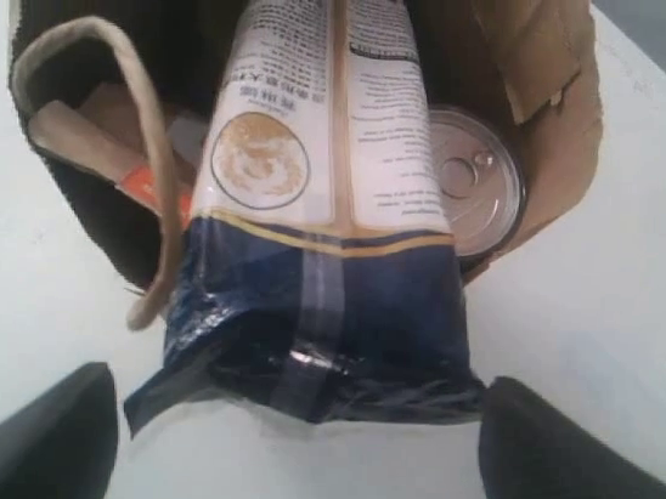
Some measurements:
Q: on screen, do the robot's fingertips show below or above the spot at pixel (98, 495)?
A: Above
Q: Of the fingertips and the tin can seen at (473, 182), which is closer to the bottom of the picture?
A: The fingertips
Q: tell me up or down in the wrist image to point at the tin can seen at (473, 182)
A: Up
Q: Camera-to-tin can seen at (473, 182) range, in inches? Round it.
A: 8 inches
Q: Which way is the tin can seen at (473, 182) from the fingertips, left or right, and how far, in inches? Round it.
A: Right 2 inches
